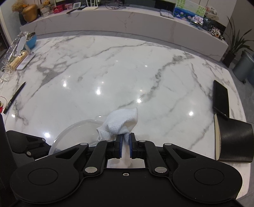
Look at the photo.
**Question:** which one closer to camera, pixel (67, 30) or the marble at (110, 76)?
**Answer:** the marble at (110, 76)

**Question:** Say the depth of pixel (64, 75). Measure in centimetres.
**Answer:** 31.9 cm

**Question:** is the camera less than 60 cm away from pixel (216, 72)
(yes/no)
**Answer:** yes

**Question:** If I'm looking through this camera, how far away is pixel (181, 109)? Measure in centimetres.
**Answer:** 28.1 cm

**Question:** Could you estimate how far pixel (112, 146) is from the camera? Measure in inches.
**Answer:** 4.0 in

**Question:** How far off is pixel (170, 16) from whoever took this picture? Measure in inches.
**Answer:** 37.9 in

